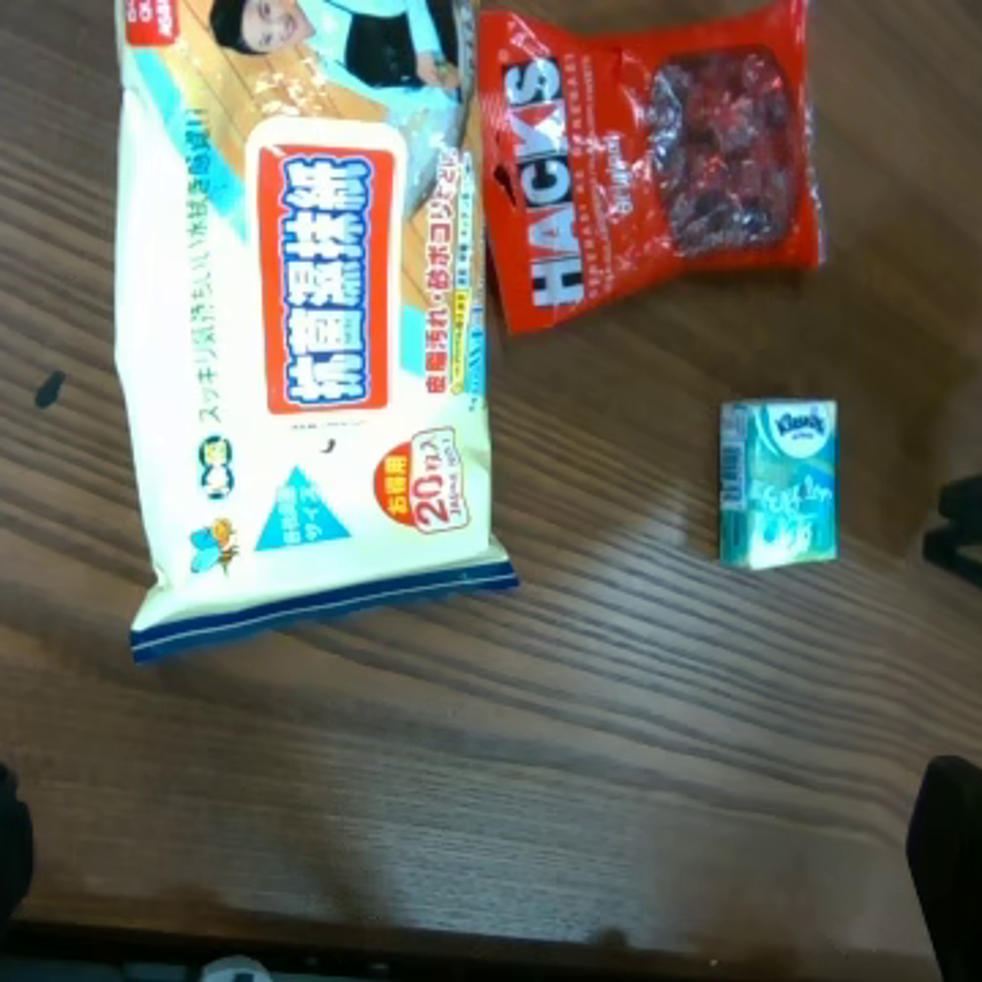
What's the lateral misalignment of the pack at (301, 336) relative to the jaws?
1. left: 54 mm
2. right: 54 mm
1.
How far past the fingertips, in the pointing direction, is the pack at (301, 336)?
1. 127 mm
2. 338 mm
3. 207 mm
3.
